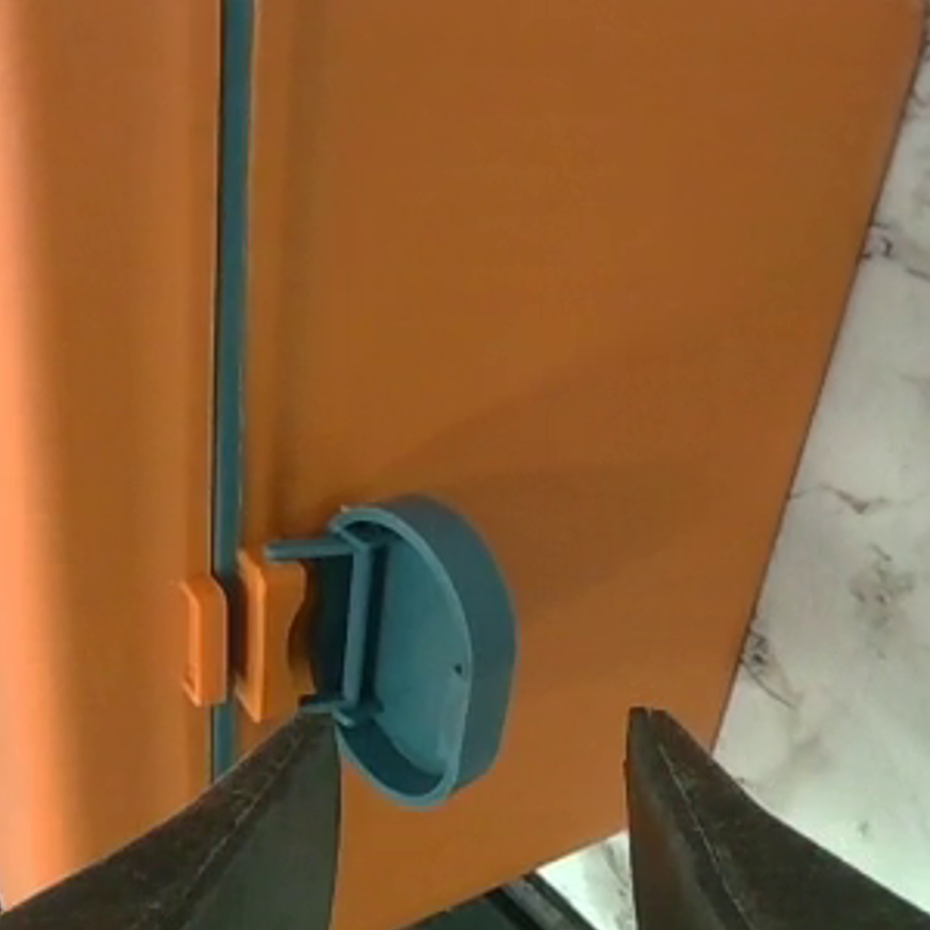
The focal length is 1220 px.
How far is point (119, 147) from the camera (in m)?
0.15
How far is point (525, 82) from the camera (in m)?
0.17
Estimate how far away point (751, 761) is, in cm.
28.5
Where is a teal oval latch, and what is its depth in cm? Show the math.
Location: (413, 609)
Endpoints: (373, 506), (438, 800)
Apparent span = sqrt((438 - 373)^2 + (800 - 506)^2) = 301 px
Actual span ≈ 4.5 cm
Depth = focal length * actual span / apparent span = 1220 * 4.5 / 301 = 18.2 cm
